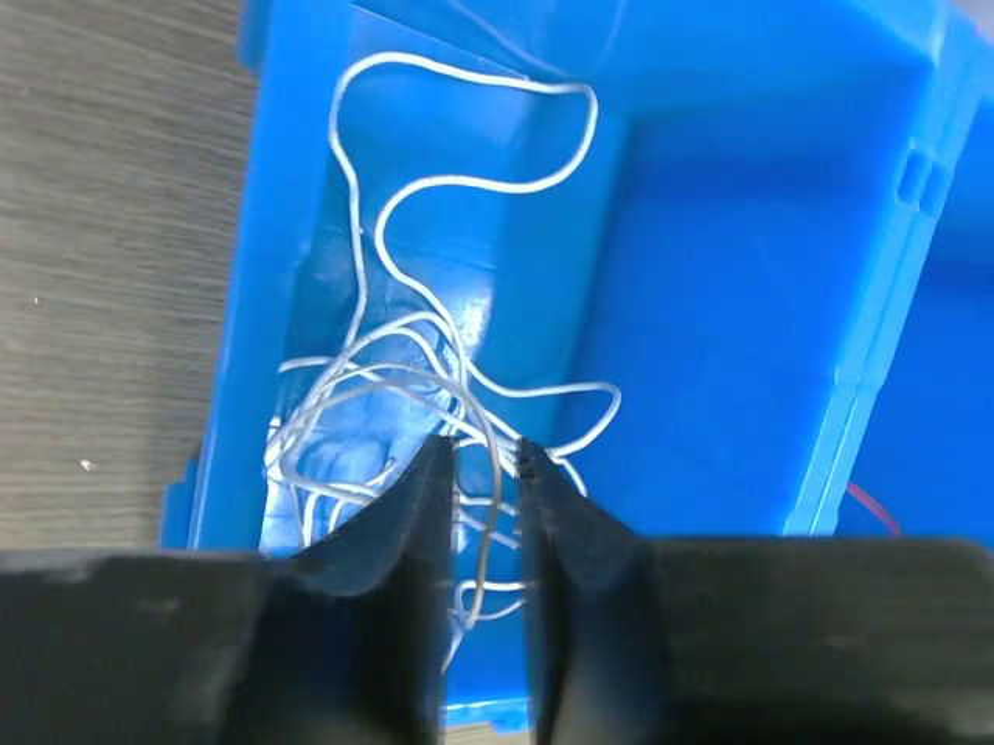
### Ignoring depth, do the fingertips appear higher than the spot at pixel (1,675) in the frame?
yes

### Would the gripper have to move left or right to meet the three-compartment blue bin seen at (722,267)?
right

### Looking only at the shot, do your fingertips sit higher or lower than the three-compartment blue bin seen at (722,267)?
lower

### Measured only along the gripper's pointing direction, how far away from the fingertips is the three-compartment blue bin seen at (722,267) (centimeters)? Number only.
6

